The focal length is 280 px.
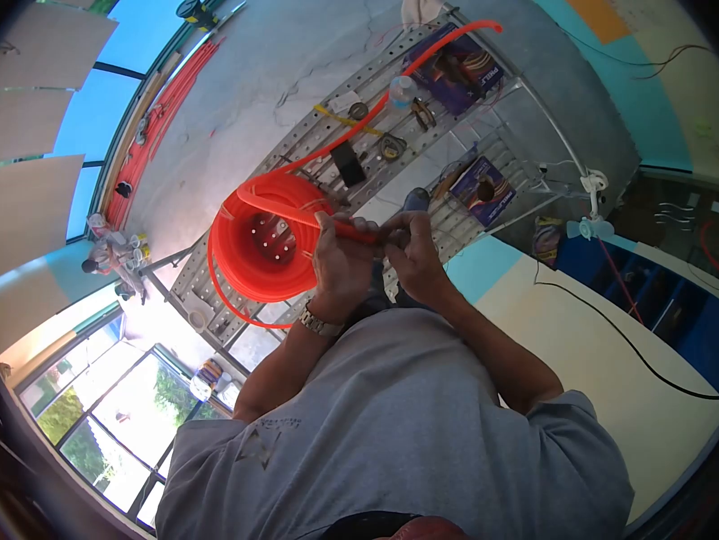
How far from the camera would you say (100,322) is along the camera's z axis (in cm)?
273.5

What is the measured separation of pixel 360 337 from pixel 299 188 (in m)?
0.58

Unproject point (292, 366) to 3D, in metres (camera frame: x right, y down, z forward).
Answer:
(-0.100, 0.145, 0.389)

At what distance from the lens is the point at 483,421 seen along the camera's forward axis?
0.657 ft

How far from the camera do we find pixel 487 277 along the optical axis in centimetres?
166.9

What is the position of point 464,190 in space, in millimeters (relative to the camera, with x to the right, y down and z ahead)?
(498, -376, 1205)

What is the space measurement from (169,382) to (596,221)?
5020 mm

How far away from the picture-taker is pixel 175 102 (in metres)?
2.32

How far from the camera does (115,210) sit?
2658 millimetres

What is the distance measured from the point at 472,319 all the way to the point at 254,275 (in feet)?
2.23

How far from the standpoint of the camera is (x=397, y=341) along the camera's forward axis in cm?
35.9

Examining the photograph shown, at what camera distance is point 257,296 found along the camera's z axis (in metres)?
0.84

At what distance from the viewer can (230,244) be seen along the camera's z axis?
2.600 ft

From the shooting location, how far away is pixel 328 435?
0.720 feet

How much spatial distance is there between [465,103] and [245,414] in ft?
3.29

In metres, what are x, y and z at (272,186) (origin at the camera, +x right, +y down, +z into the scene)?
(-0.262, -0.253, 0.774)

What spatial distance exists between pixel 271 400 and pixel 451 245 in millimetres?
1216
